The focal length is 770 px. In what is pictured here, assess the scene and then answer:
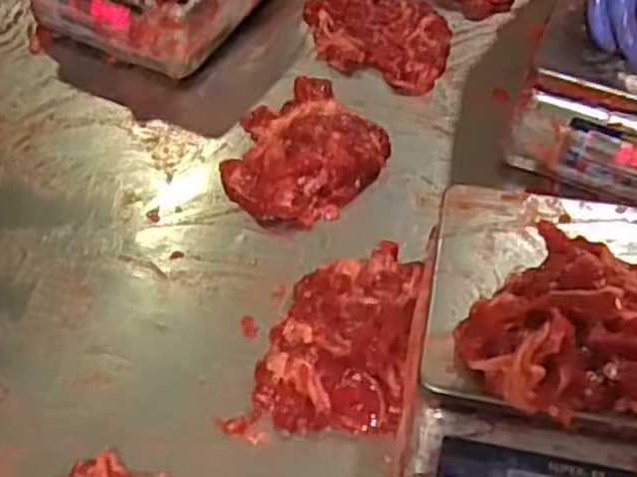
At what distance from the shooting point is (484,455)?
0.506 metres

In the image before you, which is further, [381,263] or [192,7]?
[192,7]

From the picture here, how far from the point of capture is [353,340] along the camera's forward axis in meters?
0.611

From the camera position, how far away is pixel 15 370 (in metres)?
0.637

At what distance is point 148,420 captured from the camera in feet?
2.003

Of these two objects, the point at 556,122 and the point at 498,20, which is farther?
the point at 498,20

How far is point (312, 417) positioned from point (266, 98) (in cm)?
39.0

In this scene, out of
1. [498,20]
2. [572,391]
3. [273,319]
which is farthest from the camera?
[498,20]

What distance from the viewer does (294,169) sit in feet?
2.415

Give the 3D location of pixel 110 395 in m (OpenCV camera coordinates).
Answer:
(-0.169, 0.128, 0.625)

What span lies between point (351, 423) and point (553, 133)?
33.2 centimetres

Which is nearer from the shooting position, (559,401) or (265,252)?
(559,401)

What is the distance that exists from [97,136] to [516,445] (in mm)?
540

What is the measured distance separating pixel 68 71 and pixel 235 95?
7.62 inches

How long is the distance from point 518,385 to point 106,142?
52.1 cm

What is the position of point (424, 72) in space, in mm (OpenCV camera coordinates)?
(115, -180, 829)

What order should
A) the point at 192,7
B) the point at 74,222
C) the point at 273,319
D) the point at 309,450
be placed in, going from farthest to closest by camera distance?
the point at 192,7, the point at 74,222, the point at 273,319, the point at 309,450

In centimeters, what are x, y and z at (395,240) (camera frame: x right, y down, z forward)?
(7.3, 0.1, 72.9)

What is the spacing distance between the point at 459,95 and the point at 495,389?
0.427 meters

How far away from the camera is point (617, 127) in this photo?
687 millimetres

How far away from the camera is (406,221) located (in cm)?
73.6

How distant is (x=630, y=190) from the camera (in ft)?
2.310

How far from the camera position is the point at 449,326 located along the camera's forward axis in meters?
0.522
